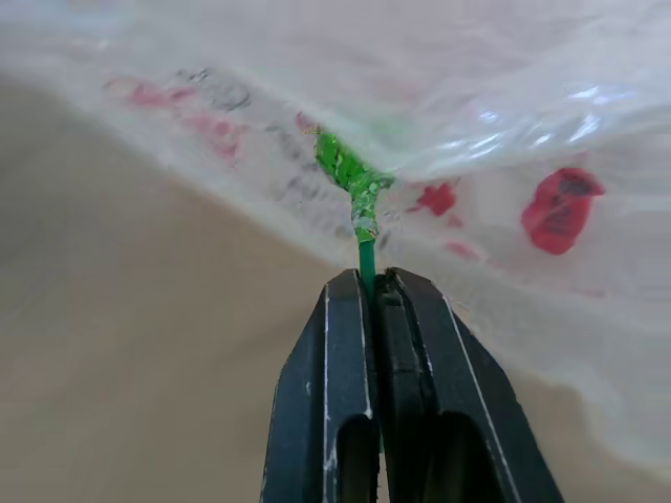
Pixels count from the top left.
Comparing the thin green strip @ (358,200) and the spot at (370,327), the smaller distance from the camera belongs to the spot at (370,327).
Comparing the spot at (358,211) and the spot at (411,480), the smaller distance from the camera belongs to the spot at (411,480).
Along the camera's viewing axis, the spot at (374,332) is 2.9 inches out.
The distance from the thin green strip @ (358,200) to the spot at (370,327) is 1.5 inches.
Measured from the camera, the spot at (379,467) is 2.4 inches away.
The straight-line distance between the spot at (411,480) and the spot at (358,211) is 2.3 inches.
